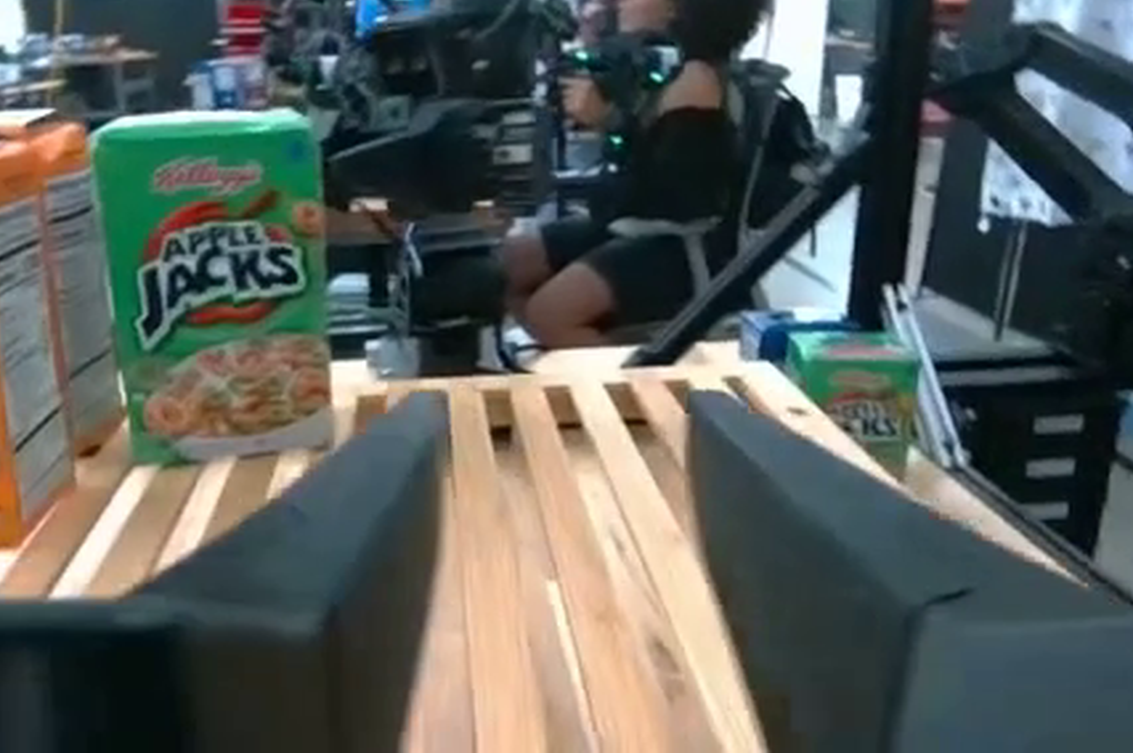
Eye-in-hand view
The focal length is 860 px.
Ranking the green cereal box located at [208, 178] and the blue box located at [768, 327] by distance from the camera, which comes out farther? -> The blue box.
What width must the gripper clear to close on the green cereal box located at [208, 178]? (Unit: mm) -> 72 mm.
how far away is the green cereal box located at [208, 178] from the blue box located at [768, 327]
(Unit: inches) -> 16.7 in.
